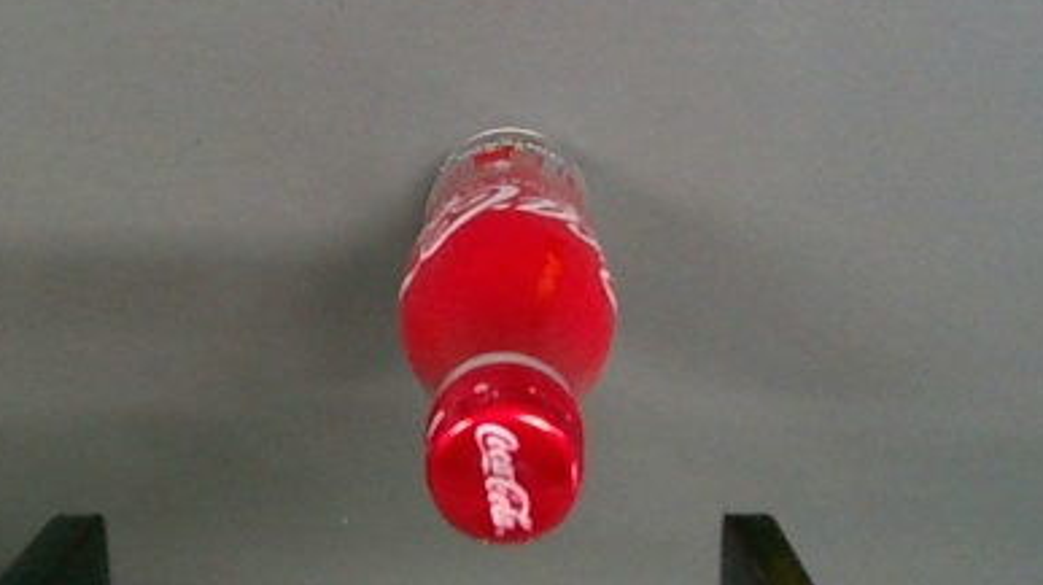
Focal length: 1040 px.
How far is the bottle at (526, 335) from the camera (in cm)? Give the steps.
Real size: about 4.4 cm
Edges: (402, 335), (613, 335)
Apparent size = 613 - 402 = 211 px
Depth = focal length * real size / apparent size = 1040 * 4.4 / 211 = 21.7 cm
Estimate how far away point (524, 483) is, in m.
0.169
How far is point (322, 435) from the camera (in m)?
0.373
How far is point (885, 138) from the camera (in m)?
0.344
